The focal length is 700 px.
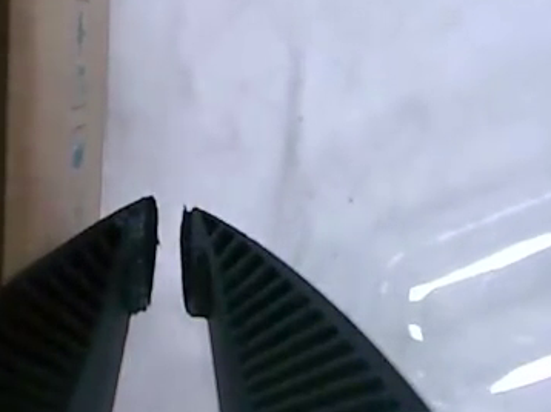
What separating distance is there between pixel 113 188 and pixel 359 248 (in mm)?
57

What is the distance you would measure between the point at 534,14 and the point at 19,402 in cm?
12.5

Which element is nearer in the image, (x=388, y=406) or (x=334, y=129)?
(x=388, y=406)

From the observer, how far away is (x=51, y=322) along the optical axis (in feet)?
0.328

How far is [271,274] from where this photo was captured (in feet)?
0.375

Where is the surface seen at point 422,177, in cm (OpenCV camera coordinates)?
(3.2, -0.6, 15.7)

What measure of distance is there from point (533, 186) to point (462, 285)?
0.085ft

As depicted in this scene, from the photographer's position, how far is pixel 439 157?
156 millimetres

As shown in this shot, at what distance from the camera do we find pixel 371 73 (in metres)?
0.152

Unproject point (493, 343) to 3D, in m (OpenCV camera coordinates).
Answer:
(0.047, 0.030, 0.166)

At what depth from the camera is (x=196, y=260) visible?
12.2cm

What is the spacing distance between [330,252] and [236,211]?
0.90 inches

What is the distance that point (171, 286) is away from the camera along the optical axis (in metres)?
0.160

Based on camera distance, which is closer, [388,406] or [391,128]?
[388,406]

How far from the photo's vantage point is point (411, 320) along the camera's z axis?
0.539 ft

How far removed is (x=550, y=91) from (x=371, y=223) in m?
0.046

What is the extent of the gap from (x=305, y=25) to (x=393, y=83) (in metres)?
0.023

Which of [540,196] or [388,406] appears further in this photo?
[540,196]

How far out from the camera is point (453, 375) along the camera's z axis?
0.550 feet

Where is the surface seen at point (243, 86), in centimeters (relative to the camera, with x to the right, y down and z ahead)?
(-0.7, -2.6, 15.1)

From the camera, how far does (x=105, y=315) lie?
106 millimetres
